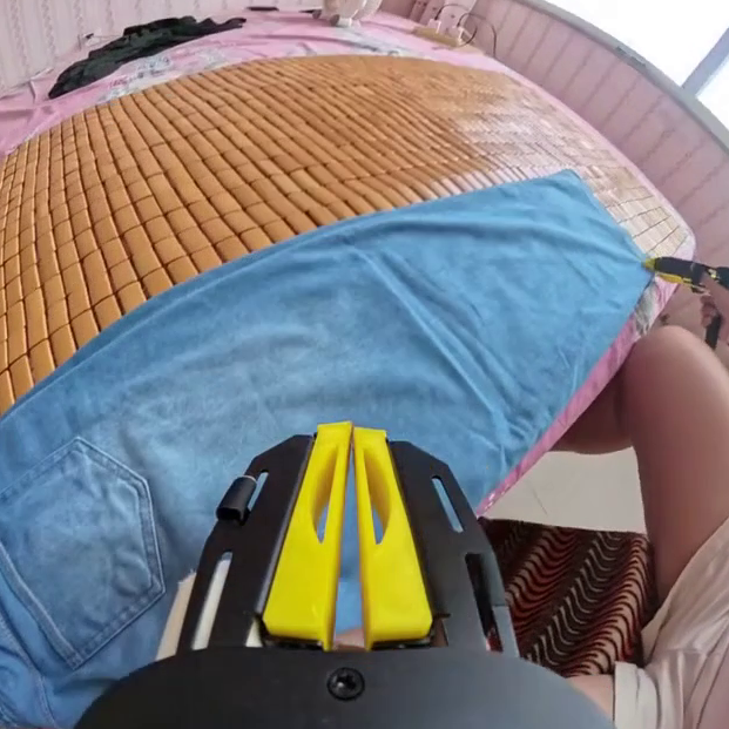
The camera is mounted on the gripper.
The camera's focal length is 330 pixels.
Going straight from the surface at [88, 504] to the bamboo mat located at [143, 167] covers 0.397 m.
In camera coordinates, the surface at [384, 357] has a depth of 0.265 m.
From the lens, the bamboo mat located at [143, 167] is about 0.332 m away.
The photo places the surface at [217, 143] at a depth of 0.377 m.
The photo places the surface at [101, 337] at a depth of 0.221 m.
